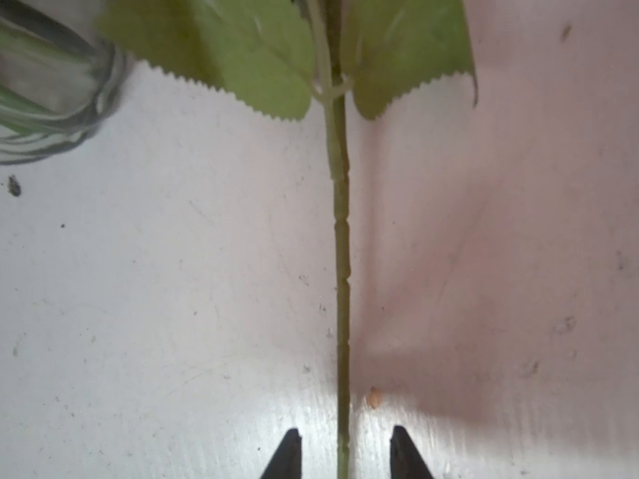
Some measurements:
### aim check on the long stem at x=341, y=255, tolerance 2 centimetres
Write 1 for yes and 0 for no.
0

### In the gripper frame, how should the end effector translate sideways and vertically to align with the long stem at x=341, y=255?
left 0.3 centimetres / up 4.4 centimetres

